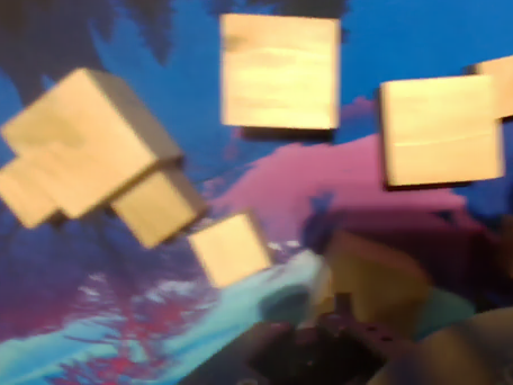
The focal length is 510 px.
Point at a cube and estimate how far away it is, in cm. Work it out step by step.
Position in the image: (281, 48)
Edges: (222, 70), (338, 73)
Size in the image = sqrt((338 - 222)^2 + (73 - 70)^2) = 116 px
True size ≈ 5.2 cm
Distance from the camera = focal length * true size / size in the image = 510 * 5.2 / 116 = 22.9 cm
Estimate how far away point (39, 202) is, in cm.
24.7
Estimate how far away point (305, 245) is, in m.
0.285
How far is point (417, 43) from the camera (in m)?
0.276
